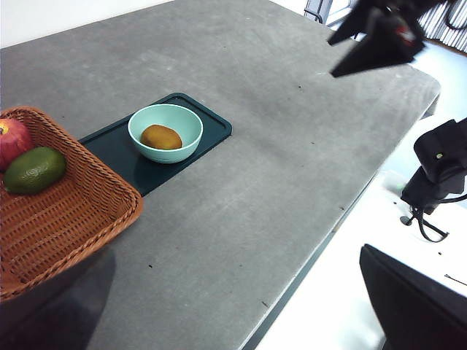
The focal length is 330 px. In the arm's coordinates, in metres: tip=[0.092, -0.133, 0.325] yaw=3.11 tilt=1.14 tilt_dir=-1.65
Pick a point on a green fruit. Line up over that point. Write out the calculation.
Green fruit: pixel (33, 169)
Spot straight below the gripper: below the image
Offset right in the image ≈ -0.255 m
Offset up in the image ≈ 0.259 m
Image right, in the arm's axes = (cos(yaw), sin(yaw)) = (cos(3.11), sin(3.11)) = (-1.000, 0.032)
Image up, in the arm's axes = (-sin(yaw), cos(yaw)) = (-0.032, -1.000)
Move = offset right × image right + offset up × image up = -0.255 × (-1.000, 0.032) + 0.259 × (-0.032, -1.000) = (0.247, -0.267) m
Goal = tip + move = (0.092, -0.133) + (0.247, -0.267) = (0.339, -0.400) m
Length of the move = √(0.247² + (-0.267)²) = 0.364 m
Already lined up (within 0.02 m)? 0.364 ≥ 0.02, so no
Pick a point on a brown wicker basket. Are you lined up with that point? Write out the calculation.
Brown wicker basket: pixel (65, 211)
Spot straight below the gripper: below the image
Offset right in the image ≈ -0.216 m
Offset up in the image ≈ 0.229 m
Image right, in the arm's axes = (cos(yaw), sin(yaw)) = (cos(3.11), sin(3.11)) = (-1.000, 0.032)
Image up, in the arm's axes = (-sin(yaw), cos(yaw)) = (-0.032, -1.000)
Move = offset right × image right + offset up × image up = -0.216 × (-1.000, 0.032) + 0.229 × (-0.032, -1.000) = (0.209, -0.236) m
Goal = tip + move = (0.092, -0.133) + (0.209, -0.236) = (0.301, -0.369) m
Length of the move = √(0.209² + (-0.236)²) = 0.315 m
Lined up (within 0.02 m)? 0.315 ≥ 0.02, so no
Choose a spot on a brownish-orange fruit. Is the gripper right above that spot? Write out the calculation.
Brownish-orange fruit: pixel (162, 137)
Spot straight below the gripper: below the image
Offset right in the image ≈ -0.100 m
Offset up in the image ≈ 0.362 m
Image right, in the arm's axes = (cos(yaw), sin(yaw)) = (cos(3.11), sin(3.11)) = (-1.000, 0.032)
Image up, in the arm's axes = (-sin(yaw), cos(yaw)) = (-0.032, -1.000)
Move = offset right × image right + offset up × image up = -0.100 × (-1.000, 0.032) + 0.362 × (-0.032, -1.000) = (0.088, -0.365) m
Goal = tip + move = (0.092, -0.133) + (0.088, -0.365) = (0.180, -0.498) m
Length of the move = √(0.088² + (-0.365)²) = 0.375 m
Lined up (within 0.02 m)? 0.375 ≥ 0.02, so no
